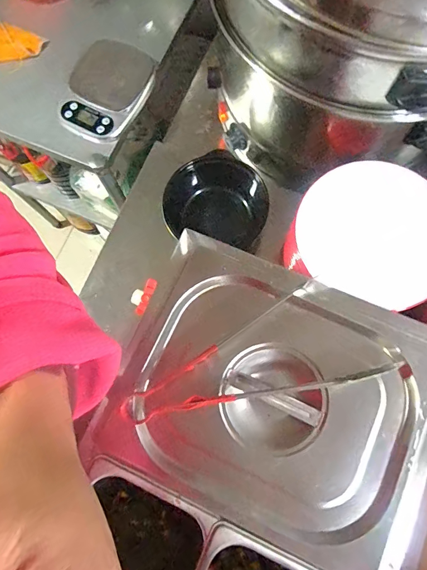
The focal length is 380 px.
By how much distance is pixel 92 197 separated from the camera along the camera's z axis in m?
1.024

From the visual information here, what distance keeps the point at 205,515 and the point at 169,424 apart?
0.102 meters

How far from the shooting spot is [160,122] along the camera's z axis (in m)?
0.994

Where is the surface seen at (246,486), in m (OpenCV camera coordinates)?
(0.036, 0.222, 0.416)

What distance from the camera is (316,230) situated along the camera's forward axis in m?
0.547

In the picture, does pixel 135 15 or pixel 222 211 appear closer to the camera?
pixel 222 211

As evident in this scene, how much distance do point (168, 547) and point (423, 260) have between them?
53.6cm

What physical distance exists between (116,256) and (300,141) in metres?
0.418

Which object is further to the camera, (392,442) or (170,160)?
(170,160)

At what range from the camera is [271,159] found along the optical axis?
76.1 cm

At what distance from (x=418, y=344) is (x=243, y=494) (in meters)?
0.261

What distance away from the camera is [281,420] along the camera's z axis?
440mm

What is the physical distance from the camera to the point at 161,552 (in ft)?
1.702

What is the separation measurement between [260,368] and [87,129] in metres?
0.590

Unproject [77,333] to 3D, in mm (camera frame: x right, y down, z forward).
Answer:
(-79, 28, 220)

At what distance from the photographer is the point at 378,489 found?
0.404m

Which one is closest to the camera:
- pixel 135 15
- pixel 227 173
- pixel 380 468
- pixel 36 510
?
pixel 36 510

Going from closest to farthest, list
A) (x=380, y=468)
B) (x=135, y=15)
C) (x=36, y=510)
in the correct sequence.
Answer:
(x=36, y=510) < (x=380, y=468) < (x=135, y=15)

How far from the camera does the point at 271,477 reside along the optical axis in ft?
1.366

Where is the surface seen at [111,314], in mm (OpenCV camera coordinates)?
(-187, 54, 695)

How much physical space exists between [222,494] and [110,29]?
3.060 feet

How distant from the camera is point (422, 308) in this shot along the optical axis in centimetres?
58.3

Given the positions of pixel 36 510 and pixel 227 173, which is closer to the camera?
pixel 36 510
